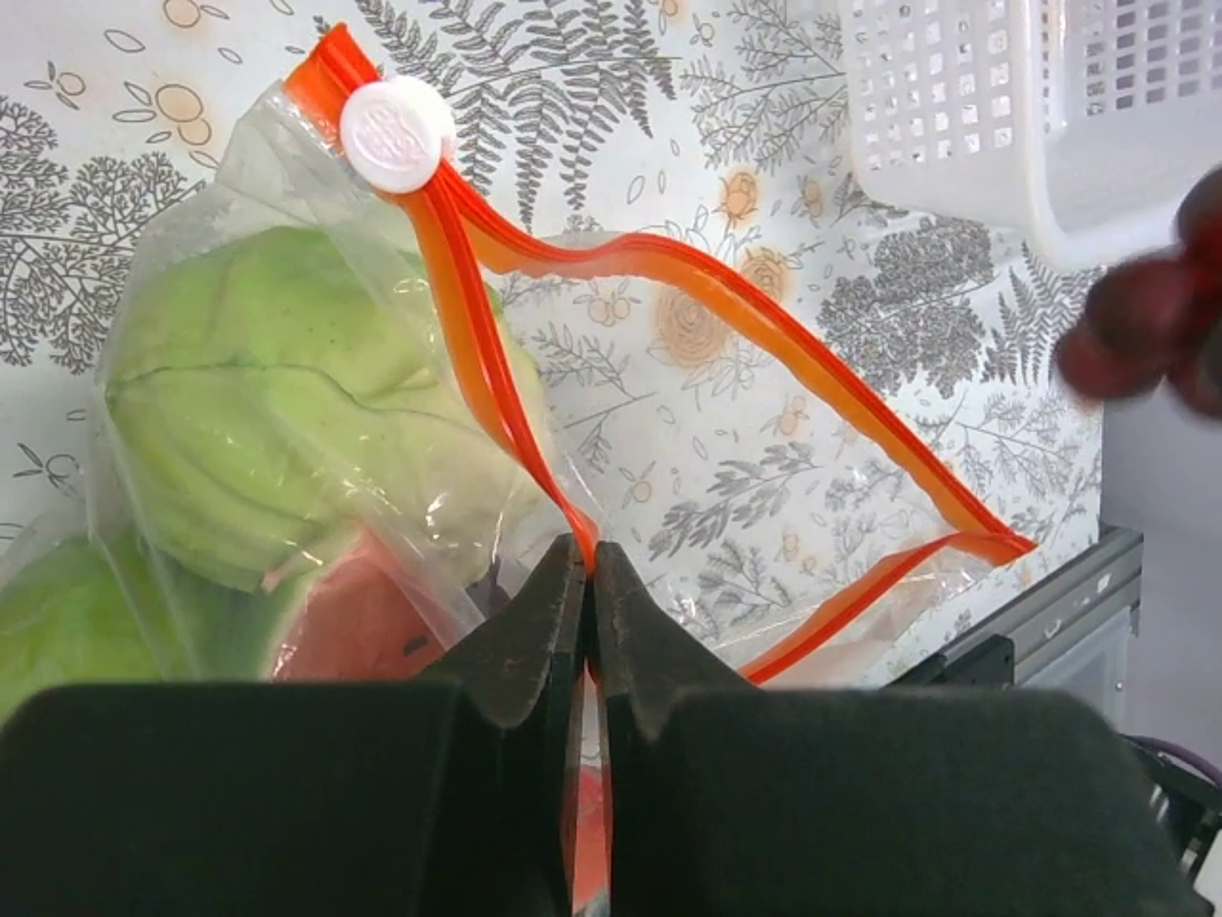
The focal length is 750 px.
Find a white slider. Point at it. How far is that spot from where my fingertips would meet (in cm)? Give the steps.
Where the fingertips would meet: pixel (589, 556), depth ≈ 14.9 cm
White slider: pixel (396, 123), depth ≈ 11.1 cm
Forward = object depth - fingertip depth = 11.1 - 14.9 = -3.8 cm
Right of the fingertips ≈ -2.8 cm
Down from the fingertips ≈ -6.9 cm
Distance = sqrt(forward^2 + right^2 + down^2) = sqrt((-3.8)^2 + (-2.8)^2 + (-6.9)^2) = 8.4 cm
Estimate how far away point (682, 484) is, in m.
0.326
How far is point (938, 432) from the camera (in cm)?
42.6
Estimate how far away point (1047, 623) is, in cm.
53.4
